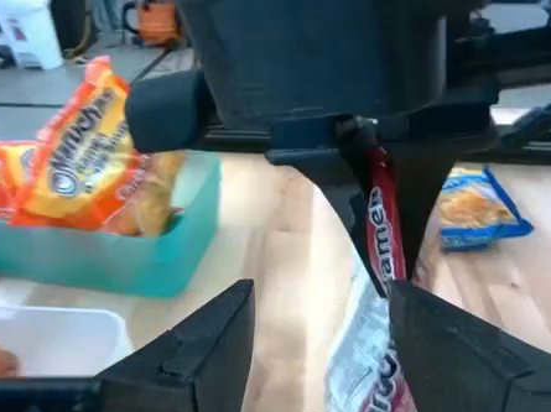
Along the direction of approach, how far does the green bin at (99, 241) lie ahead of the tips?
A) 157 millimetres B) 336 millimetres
A
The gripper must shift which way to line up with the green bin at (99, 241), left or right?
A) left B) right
A
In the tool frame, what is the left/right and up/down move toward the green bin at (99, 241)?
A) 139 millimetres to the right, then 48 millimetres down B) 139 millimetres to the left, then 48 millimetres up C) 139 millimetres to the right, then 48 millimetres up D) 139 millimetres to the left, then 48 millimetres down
D
